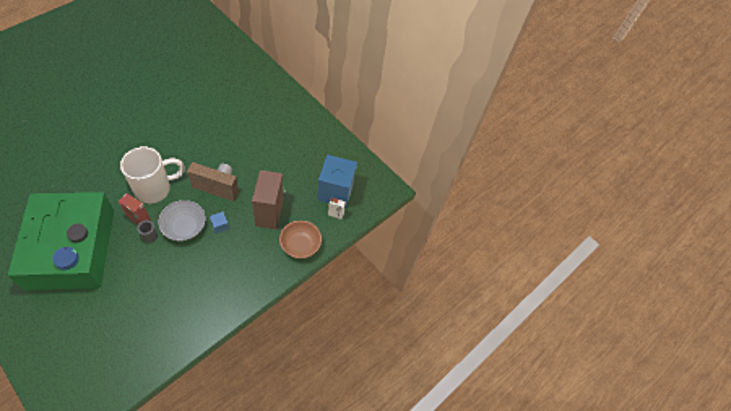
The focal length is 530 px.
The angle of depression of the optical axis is 58°.
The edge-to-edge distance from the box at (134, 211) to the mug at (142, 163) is 22mm.
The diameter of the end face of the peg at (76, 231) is 35mm.
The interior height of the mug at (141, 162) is 88mm.
